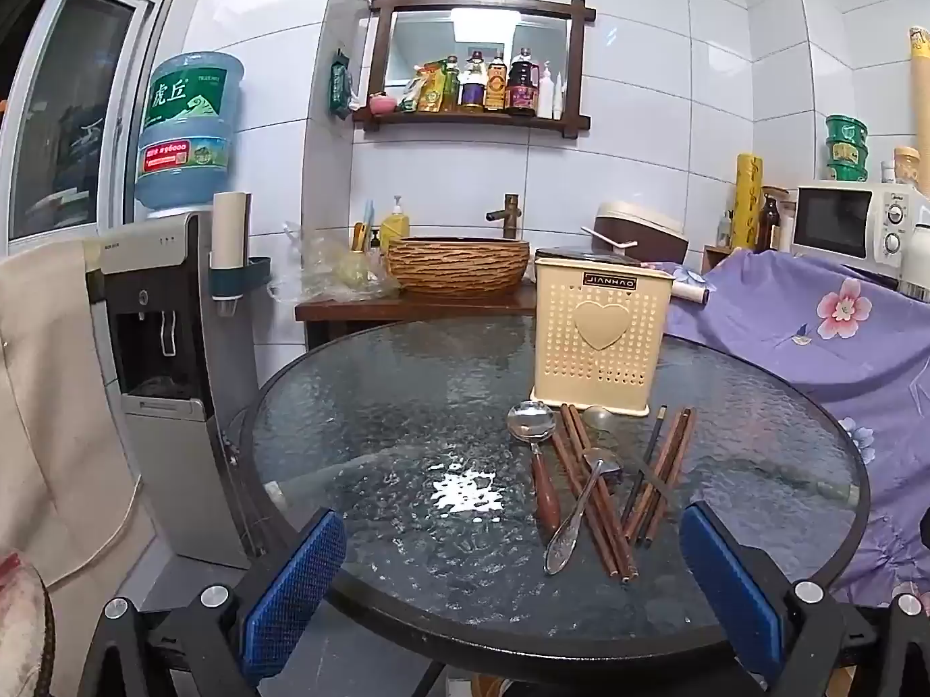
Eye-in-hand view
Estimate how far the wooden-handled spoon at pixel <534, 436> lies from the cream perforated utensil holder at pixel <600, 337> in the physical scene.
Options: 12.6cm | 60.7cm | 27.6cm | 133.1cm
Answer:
12.6cm
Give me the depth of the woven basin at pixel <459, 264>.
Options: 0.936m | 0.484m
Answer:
0.936m
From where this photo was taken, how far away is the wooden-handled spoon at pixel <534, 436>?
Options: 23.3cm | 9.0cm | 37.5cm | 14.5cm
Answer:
37.5cm
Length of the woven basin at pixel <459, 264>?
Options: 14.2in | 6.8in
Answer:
14.2in
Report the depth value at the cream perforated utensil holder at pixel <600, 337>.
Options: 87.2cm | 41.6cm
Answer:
41.6cm
